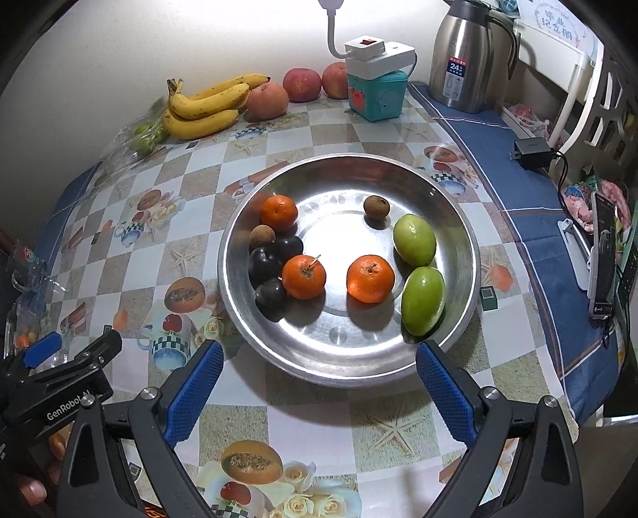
the point at (477, 391) depth (cm) = 6.6
distance between the point at (289, 223) and the point at (477, 391) (cm) = 20.8
the point at (289, 223) distance from viewpoint (cm) = 23.3
range to the point at (286, 150) (cm) = 30.8
